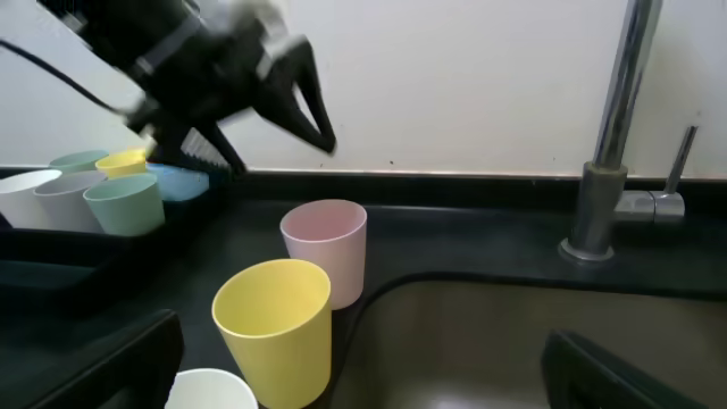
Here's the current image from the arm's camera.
| gripper lateral delta to the yellow cup at pixel x=270, y=305 | left: 2.7 inches |
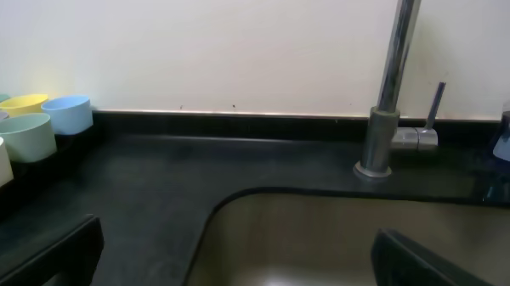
| gripper lateral delta to the mint cup at pixel x=25, y=131 | left: 11.6 inches |
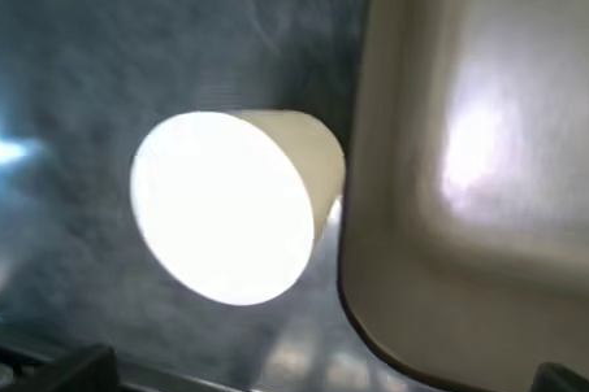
| gripper lateral delta to the white cup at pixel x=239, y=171 | left: 1.1 inches |
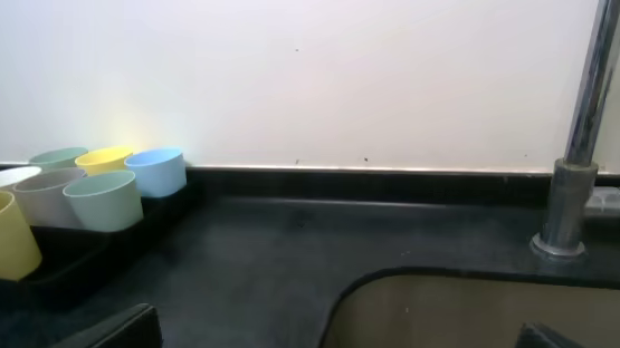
| gripper lateral delta to the mint cup at pixel x=101, y=195 | left: 10.4 inches |
